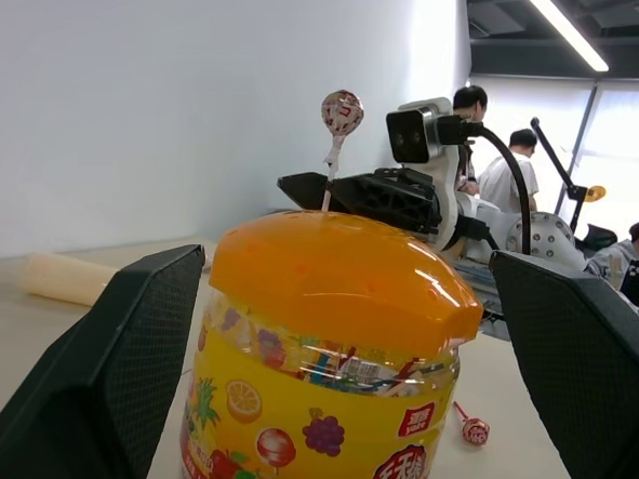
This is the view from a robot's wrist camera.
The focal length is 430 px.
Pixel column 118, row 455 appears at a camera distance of 6.3 centimeters.
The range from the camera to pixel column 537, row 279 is 8.2 centimeters.
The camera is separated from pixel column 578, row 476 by 7.0 centimeters.
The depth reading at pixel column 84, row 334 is 6.1 centimeters.
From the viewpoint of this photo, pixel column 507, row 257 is 9.6 centimeters away.
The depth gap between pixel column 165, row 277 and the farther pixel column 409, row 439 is 7.1 centimeters.
